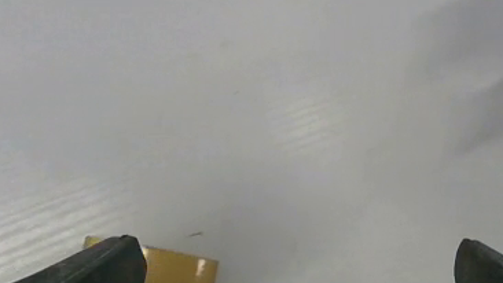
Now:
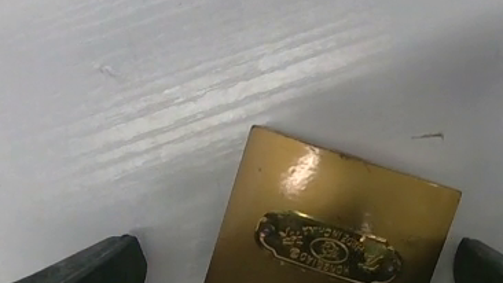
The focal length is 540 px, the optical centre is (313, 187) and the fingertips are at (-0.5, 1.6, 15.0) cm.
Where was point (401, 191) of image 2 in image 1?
[184, 264]
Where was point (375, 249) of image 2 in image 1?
out of view
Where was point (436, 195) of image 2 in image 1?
[204, 265]
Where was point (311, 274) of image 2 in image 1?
out of view
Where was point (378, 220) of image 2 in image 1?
out of view
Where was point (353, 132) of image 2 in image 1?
[150, 236]
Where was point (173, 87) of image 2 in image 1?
[24, 219]
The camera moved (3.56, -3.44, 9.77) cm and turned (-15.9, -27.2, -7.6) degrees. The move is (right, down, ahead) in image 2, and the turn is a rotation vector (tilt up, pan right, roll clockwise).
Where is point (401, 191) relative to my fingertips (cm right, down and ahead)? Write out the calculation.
Same point in image 1: (184, 264)
Lens distortion: small
Without the rotation = (184, 264) rotated by (15.9, 27.2, 7.6) degrees = (447, 110)
Disparity in y = 110 - 191 = -81 px
Pixels from centre = 110 - 187 = -77 px
Depth = (focal length * move down - pixels from centre * move ahead) / disparity = (540 * (-3.44) - (-77) * 9.77) / (-81) = (-1857.6 - (-752.29)) / (-81) = -1105.31 / (-81) = 13.6 cm
Right of the camera = (x - centre x) * depth / focal length = (401 - 313) * 13.6 / 540 = 2.2 cm
Down from the camera = (y - centre y) * depth / focal length = (191 - 187) * 13.6 / 540 = 0.1 cm
Offset = (right, down, depth) - fingertips = (2.2, 0.1, 13.6) - (-0.5, 1.6, 15.0) = (2.7, -1.5, -1.4) cm
Would the fingertips close on that exact spot? no
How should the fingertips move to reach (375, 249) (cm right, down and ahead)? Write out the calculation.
Same point in image 1: out of view, so can't triangulate
Depth: about 13.9 cm
Right of the camera = (x - centre x) * depth / focal length = (375 - 313) * 13.9 / 540 = 1.6 cm
Down from the camera = (y - centre y) * depth / focal length = (249 - 187) * 13.9 / 540 = 1.6 cm
Offset = (right, down, depth) - fingertips = (1.6, 1.6, 13.9) - (-0.5, 1.6, 15.0) = (2.1, 0.0, -1.1) cm
Would the fingertips close on that exact spot? maybe
